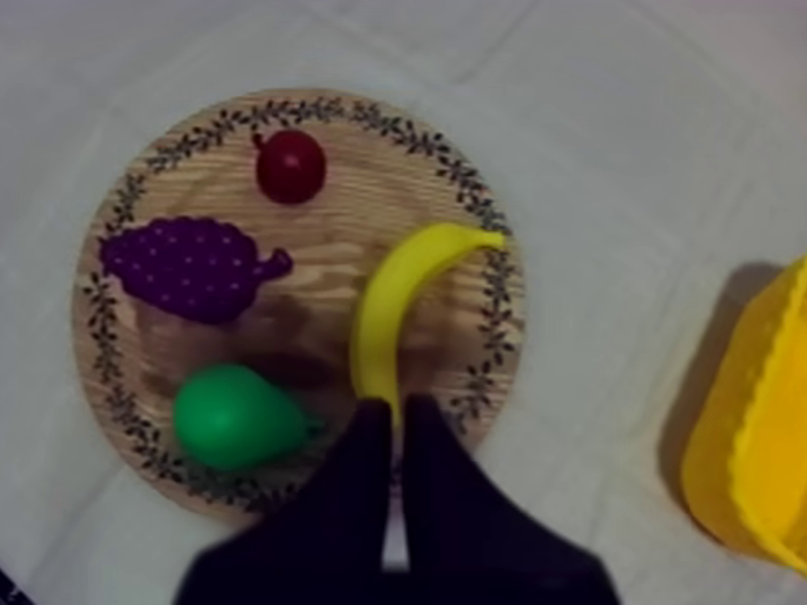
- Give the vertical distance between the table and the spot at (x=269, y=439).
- Relative to the table, the height of the spot at (x=269, y=439) is 41 mm.
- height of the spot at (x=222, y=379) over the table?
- Relative to the table, the height of the spot at (x=222, y=379) is 53 mm.
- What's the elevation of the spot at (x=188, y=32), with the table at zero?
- The spot at (x=188, y=32) is 0 mm above the table.
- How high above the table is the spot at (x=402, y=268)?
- The spot at (x=402, y=268) is 38 mm above the table.
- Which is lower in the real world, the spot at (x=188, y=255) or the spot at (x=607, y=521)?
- The one that's lower is the spot at (x=607, y=521).
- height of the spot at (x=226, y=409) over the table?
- The spot at (x=226, y=409) is 57 mm above the table.
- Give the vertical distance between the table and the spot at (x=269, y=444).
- Relative to the table, the height of the spot at (x=269, y=444) is 40 mm.
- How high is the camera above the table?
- The lens's height over the table is 406 mm.
